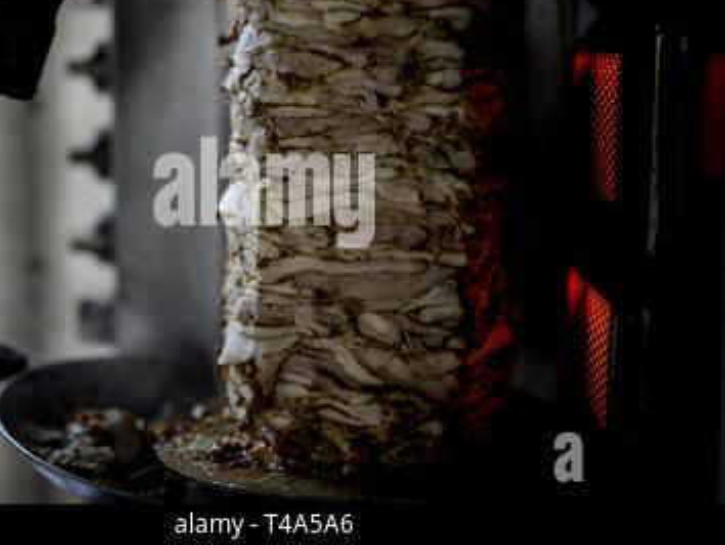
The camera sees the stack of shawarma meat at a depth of 880 mm.
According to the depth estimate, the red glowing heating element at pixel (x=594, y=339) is 895 mm from the camera.
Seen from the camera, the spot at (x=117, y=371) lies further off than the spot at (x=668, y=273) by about 362 mm.
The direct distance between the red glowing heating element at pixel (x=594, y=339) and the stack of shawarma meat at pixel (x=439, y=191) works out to 178 mm.
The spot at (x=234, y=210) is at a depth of 933 mm.
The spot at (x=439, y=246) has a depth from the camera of 882 mm.
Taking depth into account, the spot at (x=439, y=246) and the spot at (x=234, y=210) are 177 mm apart.
